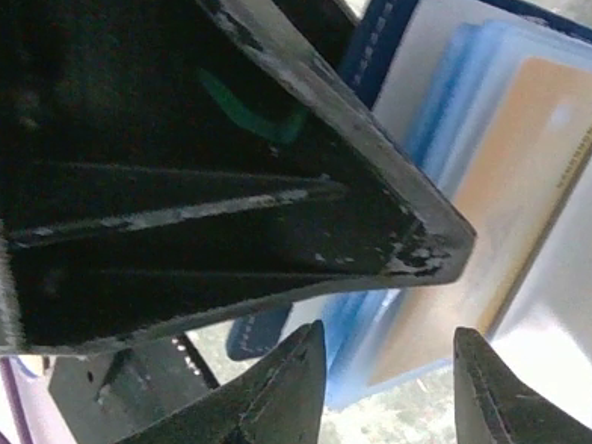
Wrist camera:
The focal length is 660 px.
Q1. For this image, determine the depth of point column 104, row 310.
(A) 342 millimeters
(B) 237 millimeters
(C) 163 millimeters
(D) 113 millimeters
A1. (D) 113 millimeters

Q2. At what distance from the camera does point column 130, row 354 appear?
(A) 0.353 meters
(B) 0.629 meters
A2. (A) 0.353 meters

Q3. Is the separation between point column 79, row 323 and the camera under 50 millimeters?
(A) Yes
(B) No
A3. (B) No

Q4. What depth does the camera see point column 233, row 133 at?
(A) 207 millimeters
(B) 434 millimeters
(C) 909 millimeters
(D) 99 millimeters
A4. (D) 99 millimeters

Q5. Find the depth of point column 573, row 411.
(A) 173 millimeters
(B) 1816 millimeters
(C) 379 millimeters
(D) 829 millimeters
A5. (A) 173 millimeters

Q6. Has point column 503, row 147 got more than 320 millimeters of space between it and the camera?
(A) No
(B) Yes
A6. (A) No

